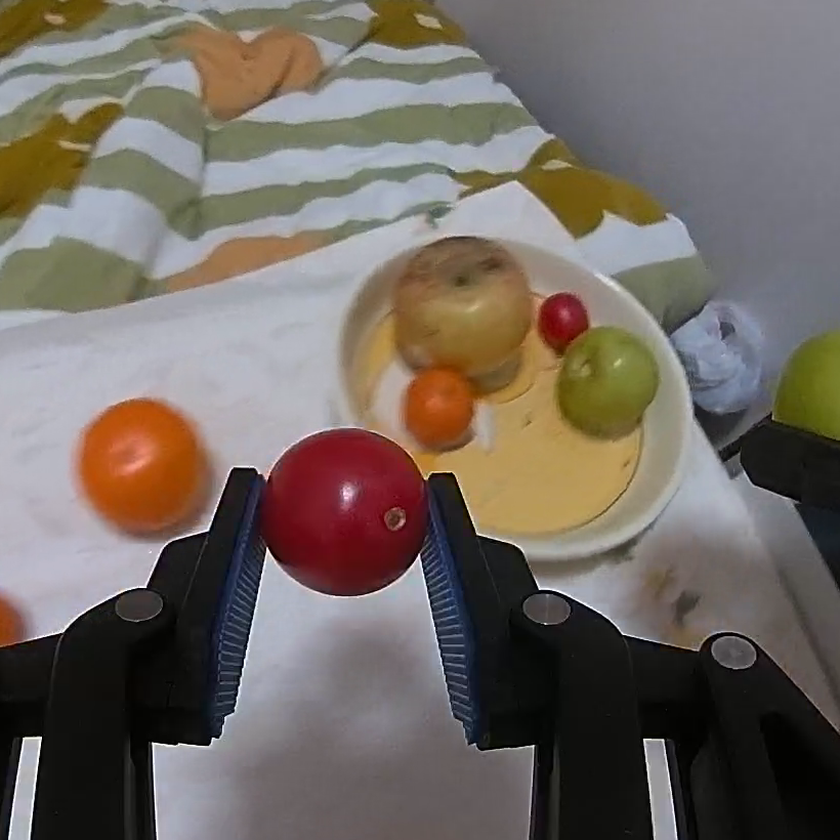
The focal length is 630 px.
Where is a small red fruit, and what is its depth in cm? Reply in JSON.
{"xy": [562, 317], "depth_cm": 34.5}
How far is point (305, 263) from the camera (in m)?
0.405
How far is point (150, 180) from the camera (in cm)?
60.5
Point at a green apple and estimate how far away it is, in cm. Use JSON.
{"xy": [609, 380], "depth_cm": 29.7}
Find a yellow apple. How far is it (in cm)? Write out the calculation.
Location: (460, 311)
Endpoints: (392, 289), (529, 328)
Span in the image = √((529 − 392)² + (328 − 289)²) = 142 px
Physical span ≈ 7.0 cm
Depth = focal length × physical span / span in the image = 630 × 7.0 / 142 = 31.1 cm
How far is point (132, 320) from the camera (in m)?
0.342
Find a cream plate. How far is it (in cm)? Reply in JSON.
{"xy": [644, 491], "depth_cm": 28.5}
